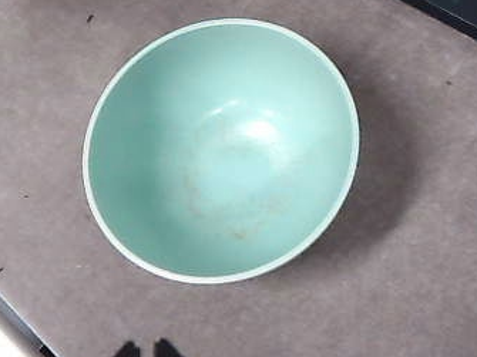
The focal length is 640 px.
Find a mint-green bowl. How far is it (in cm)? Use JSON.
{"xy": [222, 140], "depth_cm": 33.0}
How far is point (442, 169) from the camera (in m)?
0.30
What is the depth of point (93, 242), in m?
0.34
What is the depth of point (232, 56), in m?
0.30
